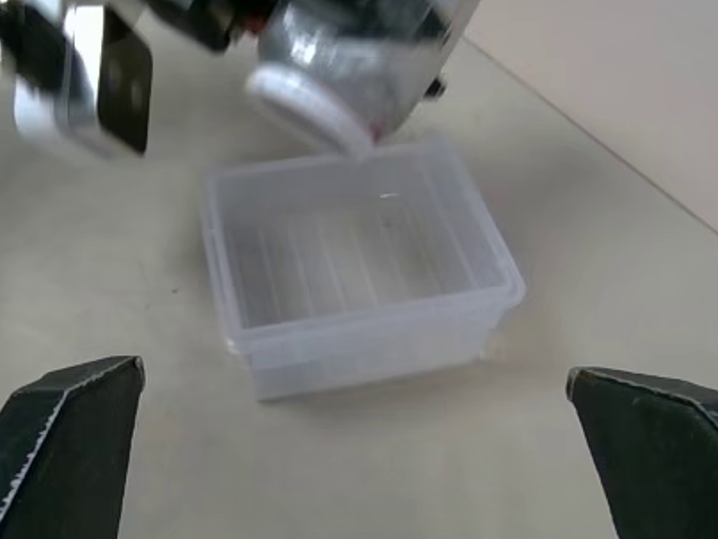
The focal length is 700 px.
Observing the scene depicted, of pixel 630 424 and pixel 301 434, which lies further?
pixel 301 434

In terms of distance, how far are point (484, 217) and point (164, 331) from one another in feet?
0.470

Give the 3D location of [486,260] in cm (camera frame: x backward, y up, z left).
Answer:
(-30.7, 0.4, -5.4)

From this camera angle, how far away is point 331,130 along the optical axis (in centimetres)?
20.4

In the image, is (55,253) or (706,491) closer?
(706,491)

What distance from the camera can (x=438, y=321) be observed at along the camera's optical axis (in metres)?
0.279

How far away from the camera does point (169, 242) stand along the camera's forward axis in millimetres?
312

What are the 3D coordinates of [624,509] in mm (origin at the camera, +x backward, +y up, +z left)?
(-91, -31, -34)

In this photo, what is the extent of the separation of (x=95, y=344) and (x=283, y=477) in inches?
3.76

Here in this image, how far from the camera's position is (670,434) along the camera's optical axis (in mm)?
82

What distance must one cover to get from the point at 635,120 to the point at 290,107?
0.250 meters

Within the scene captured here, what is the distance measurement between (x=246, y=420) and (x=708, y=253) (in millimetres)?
223

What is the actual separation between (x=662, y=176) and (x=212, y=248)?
9.25 inches

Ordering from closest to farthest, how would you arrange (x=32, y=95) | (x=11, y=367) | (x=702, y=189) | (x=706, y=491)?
(x=706, y=491) → (x=32, y=95) → (x=11, y=367) → (x=702, y=189)

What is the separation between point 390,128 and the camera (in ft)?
0.726

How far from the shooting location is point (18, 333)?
10.81 inches

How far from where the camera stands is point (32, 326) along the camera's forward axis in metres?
0.277

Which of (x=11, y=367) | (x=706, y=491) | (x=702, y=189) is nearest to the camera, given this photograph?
(x=706, y=491)

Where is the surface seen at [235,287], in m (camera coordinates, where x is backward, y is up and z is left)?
(-0.298, -0.007, 0.053)

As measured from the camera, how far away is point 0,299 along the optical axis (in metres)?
0.284

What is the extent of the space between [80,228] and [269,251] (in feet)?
0.286

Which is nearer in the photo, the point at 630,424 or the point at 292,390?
the point at 630,424

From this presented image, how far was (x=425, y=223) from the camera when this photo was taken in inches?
12.72
